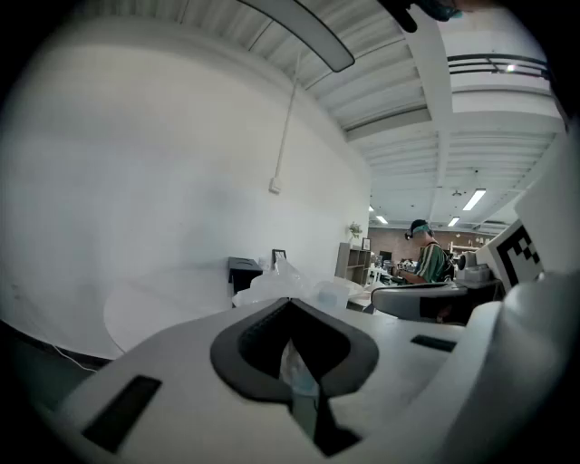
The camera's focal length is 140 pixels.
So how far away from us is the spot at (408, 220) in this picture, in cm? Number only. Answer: 518.5
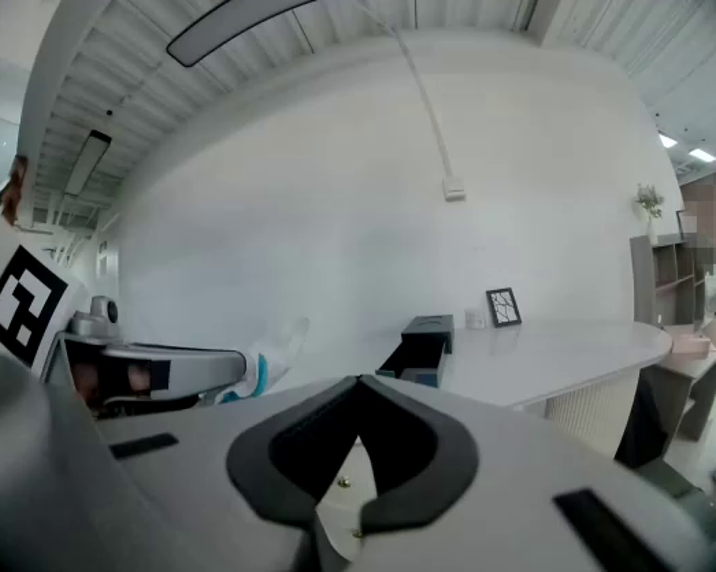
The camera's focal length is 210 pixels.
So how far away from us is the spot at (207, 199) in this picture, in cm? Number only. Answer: 103.4
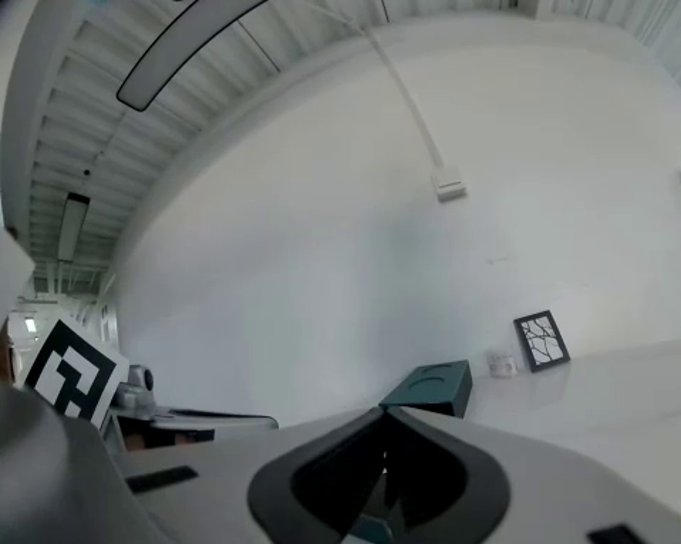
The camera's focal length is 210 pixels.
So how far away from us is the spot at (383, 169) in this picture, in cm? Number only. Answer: 68.9
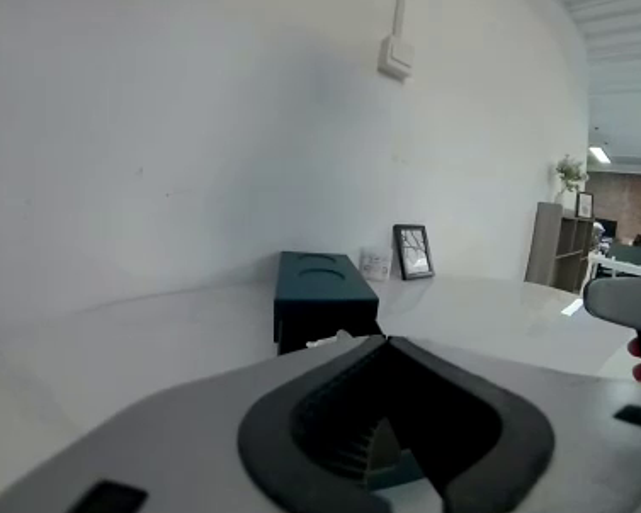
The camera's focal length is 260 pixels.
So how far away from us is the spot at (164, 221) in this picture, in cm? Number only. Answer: 47.7
